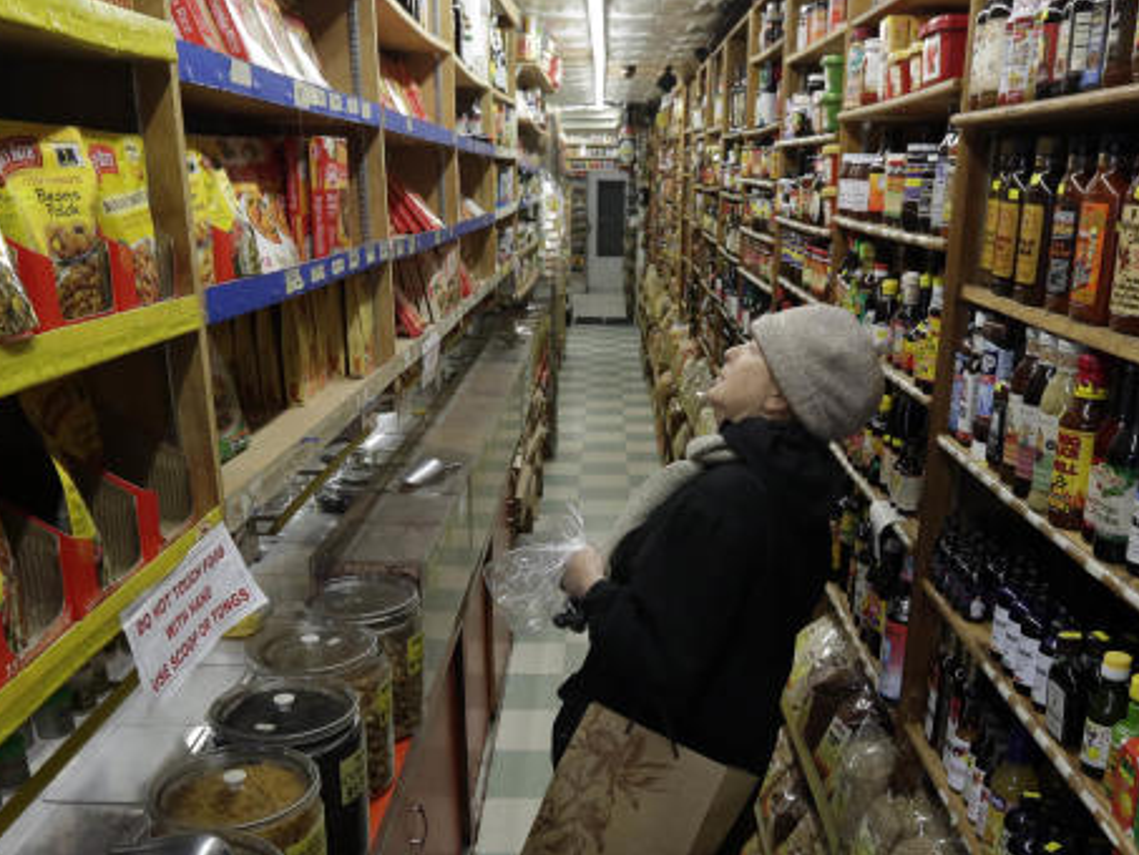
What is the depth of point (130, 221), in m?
1.339
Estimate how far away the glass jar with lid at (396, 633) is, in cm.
232.4
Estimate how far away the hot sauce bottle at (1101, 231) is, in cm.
167.5
